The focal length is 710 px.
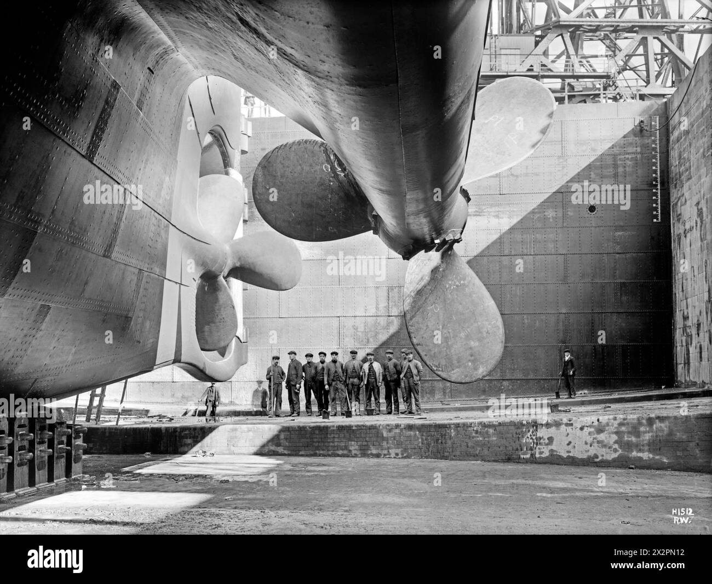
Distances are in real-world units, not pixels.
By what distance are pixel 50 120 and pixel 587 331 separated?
15414 millimetres

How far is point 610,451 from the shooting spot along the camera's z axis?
35.0 feet

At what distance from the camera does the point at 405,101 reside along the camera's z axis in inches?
119

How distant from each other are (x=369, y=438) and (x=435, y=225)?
6.17m

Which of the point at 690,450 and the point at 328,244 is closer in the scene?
the point at 690,450

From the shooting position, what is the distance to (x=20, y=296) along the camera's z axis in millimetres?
4363

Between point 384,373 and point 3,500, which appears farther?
point 384,373

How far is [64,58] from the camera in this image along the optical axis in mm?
4164

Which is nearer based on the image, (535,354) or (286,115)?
(286,115)

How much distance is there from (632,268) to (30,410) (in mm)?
14684

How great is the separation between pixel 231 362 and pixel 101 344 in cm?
553

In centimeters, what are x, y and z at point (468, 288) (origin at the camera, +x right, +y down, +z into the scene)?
(121, -3, 759)

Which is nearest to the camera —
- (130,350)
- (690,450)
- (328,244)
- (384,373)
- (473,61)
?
(473,61)

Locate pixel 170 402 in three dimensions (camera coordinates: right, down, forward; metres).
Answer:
(-4.70, 2.79, 17.88)

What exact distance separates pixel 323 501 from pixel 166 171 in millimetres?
4032

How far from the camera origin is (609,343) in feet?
57.0

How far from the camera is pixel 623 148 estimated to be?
1752 cm

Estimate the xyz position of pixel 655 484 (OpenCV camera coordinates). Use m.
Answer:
(3.93, 2.52, 9.30)

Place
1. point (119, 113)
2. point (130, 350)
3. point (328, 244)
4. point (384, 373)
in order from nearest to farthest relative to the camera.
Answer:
point (119, 113), point (130, 350), point (384, 373), point (328, 244)

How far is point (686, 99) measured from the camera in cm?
1584

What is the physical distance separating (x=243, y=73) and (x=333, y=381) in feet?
33.2

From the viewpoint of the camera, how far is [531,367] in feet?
57.4

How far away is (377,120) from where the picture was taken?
10.7 feet
